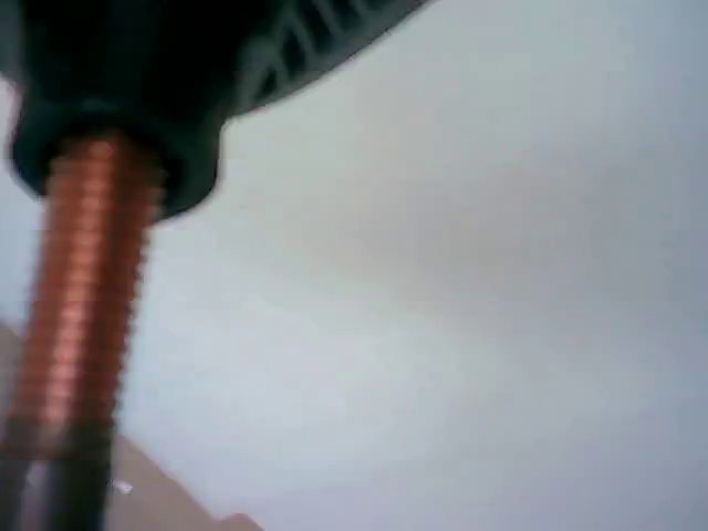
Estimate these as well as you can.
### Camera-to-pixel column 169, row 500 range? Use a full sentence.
Pixel column 169, row 500 sits 21.0 cm from the camera.

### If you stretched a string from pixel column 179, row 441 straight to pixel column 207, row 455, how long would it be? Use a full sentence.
The vector from pixel column 179, row 441 to pixel column 207, row 455 has a length of 1.4 cm.

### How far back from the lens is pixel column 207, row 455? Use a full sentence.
The image puts pixel column 207, row 455 at a depth of 22.5 cm.

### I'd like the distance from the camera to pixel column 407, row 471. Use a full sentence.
In this image, the depth of pixel column 407, row 471 is roughly 22.7 cm.

